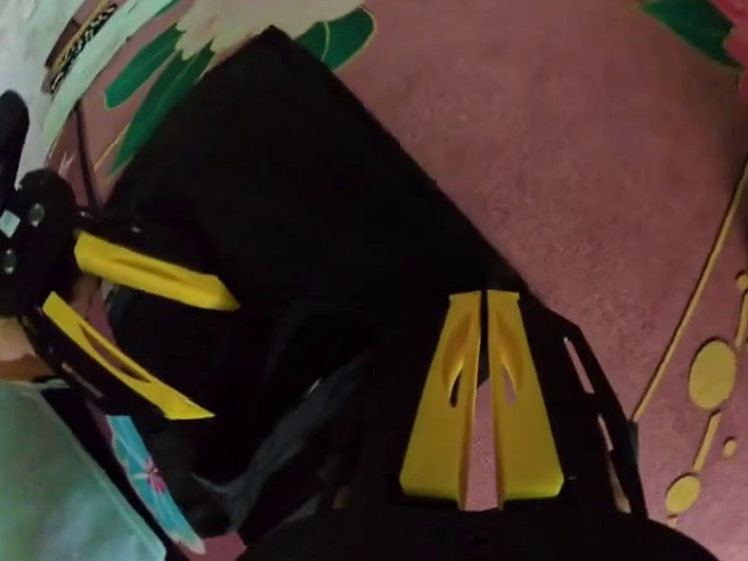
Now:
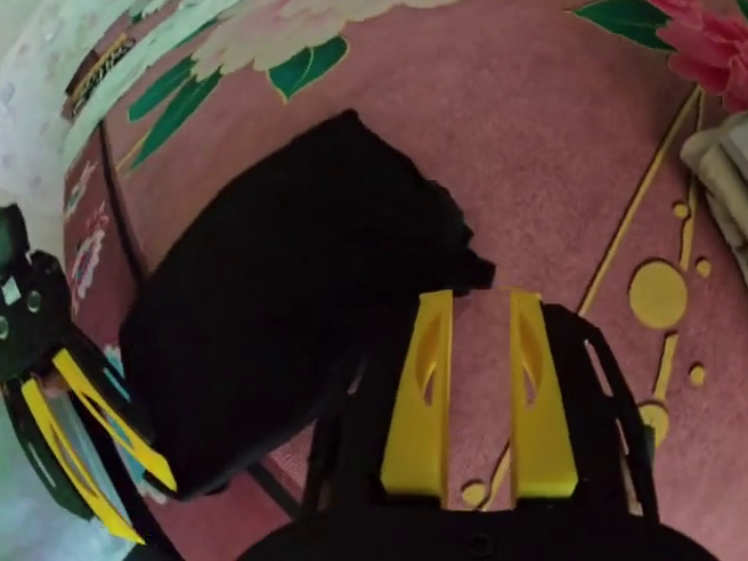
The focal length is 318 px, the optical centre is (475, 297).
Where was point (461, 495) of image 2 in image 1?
hidden
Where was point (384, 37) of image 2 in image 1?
[421, 14]
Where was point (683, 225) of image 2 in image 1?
[743, 298]
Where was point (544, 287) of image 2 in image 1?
[615, 372]
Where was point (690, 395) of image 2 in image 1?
[720, 464]
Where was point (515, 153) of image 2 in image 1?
[593, 205]
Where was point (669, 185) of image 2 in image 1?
[736, 251]
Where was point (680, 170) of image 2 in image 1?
[747, 235]
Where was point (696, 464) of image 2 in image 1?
[713, 517]
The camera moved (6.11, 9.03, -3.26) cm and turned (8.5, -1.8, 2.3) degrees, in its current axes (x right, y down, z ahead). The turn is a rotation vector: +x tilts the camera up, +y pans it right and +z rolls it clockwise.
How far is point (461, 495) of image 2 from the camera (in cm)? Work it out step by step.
Match in image 1: hidden, so can't triangulate
Depth by eye ≈ 20.3 cm
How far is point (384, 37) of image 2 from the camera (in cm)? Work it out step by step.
Match in image 1: (421, 14)
Lens distortion: too large to triangulate
Depth by eye ≈ 33.1 cm
